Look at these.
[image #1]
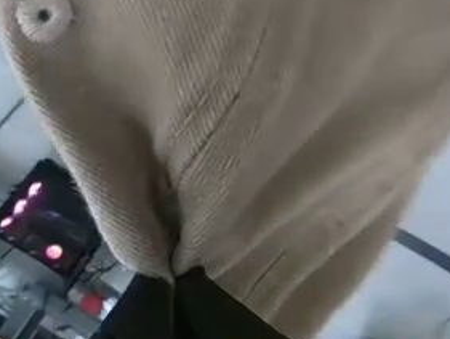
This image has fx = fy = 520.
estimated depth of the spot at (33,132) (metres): 2.29
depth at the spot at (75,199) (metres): 2.33
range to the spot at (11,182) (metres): 2.69
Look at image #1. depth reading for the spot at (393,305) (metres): 2.08
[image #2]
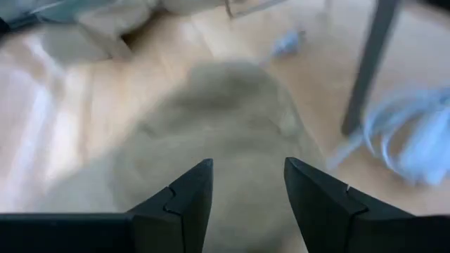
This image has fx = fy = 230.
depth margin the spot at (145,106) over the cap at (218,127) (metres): 0.08
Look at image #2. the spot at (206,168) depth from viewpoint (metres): 0.09
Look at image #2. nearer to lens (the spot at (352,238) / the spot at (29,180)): spot at (352,238)
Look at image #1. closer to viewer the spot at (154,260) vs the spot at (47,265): spot at (154,260)
